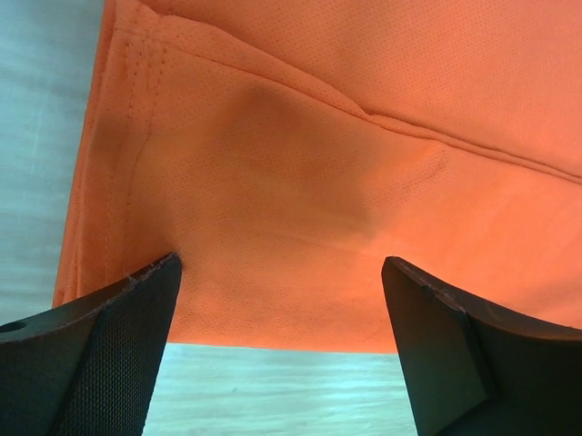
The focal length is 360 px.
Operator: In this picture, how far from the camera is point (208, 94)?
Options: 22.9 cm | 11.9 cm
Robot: 11.9 cm
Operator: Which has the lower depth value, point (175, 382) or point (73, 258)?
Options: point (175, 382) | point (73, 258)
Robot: point (73, 258)
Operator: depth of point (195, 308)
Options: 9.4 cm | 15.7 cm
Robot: 15.7 cm
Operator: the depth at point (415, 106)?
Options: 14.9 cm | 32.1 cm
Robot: 14.9 cm
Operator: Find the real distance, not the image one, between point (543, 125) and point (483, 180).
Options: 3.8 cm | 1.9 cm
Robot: 3.8 cm
